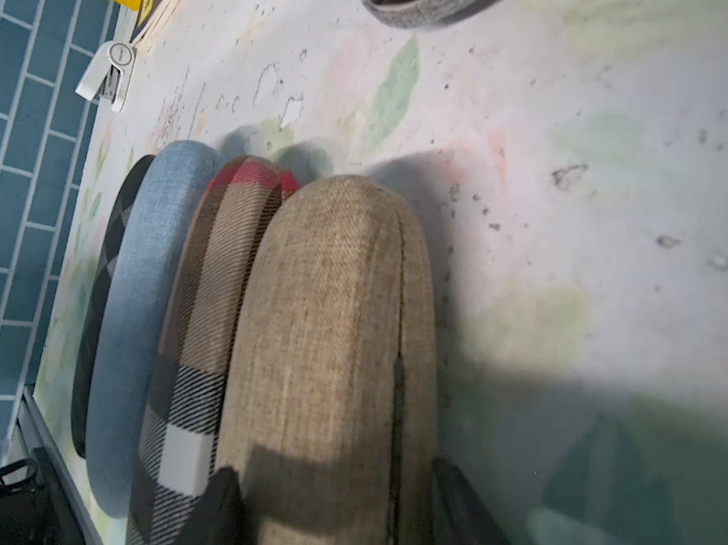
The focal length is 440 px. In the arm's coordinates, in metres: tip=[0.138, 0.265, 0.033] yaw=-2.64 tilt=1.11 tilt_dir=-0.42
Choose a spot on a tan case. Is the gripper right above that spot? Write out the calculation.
Tan case: at (313, 334)
Spot straight below the gripper: (338, 484)
Gap right in the image ≈ 0.008 m (measured in the arm's xy plane; from this camera angle, the point appears left of the landing spot)
Gap up in the image ≈ 0.027 m
Image right, in the arm's axes = (cos(yaw), sin(yaw)) = (cos(-2.64), sin(-2.64)) = (-0.877, -0.481)
Image up, in the arm's axes = (-sin(yaw), cos(yaw)) = (0.481, -0.877)
Move = gap right * image right + gap up * image up = 0.008 * (-0.877, -0.481) + 0.027 * (0.481, -0.877) = (0.006, -0.028) m
Goal = tip + move = (0.138, 0.265) + (0.006, -0.028) = (0.144, 0.237) m
Length of the move = sqrt(0.006^2 + (-0.028)^2) = 0.029 m
Lined up (within 0.02 m)? 0.029 >= 0.02, so no
